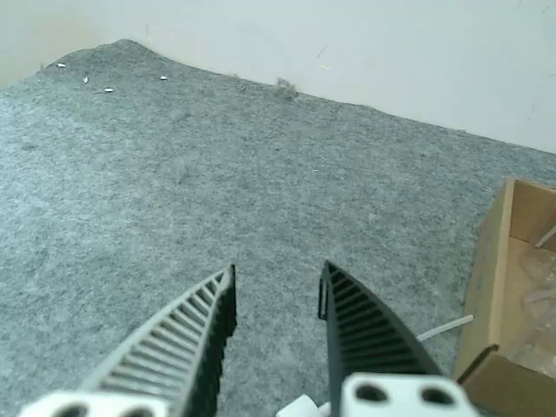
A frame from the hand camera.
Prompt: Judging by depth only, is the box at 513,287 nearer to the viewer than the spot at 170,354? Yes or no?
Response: No

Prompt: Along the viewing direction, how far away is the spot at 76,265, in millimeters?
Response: Roughly 277mm from the viewpoint.

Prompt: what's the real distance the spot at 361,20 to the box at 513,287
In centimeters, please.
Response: That's roughly 30.9cm.

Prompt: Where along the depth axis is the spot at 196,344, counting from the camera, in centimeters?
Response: About 9.1cm from the camera.

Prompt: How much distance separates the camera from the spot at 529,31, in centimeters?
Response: 37.1cm, roughly.

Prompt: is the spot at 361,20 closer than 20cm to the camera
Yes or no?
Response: No

